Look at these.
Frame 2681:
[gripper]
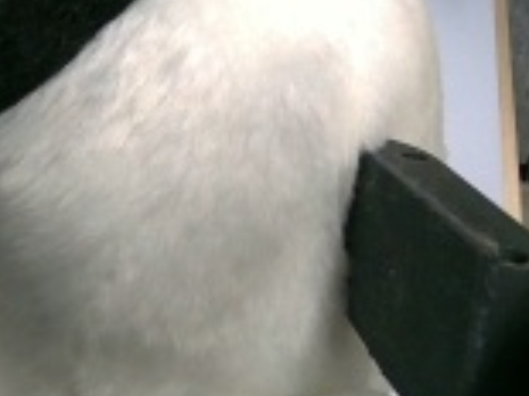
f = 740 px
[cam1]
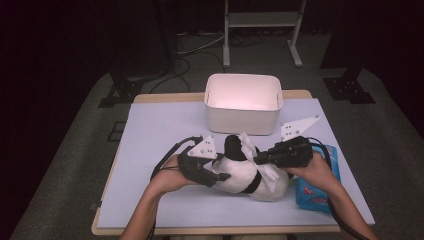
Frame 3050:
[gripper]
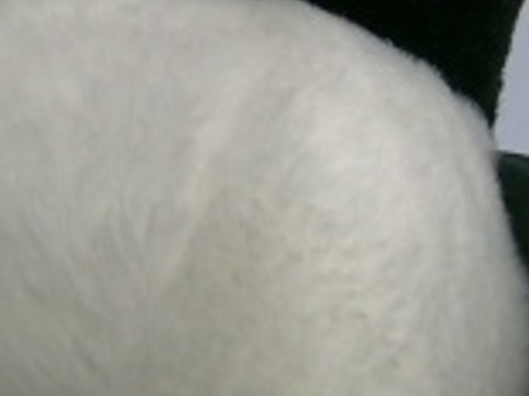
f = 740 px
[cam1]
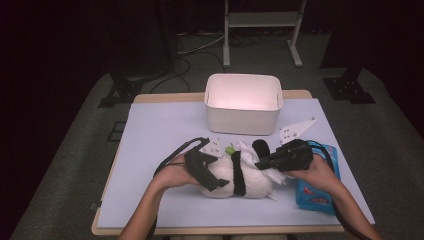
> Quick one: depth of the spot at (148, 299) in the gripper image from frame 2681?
Roughly 0.090 meters
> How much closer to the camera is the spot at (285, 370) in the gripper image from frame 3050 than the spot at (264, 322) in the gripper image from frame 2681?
0.024 meters
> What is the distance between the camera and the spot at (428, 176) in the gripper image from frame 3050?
Roughly 0.085 meters
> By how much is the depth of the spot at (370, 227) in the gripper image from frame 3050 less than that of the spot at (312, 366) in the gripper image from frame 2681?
0.024 meters
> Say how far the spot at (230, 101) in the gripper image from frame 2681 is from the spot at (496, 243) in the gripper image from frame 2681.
Roughly 0.035 meters
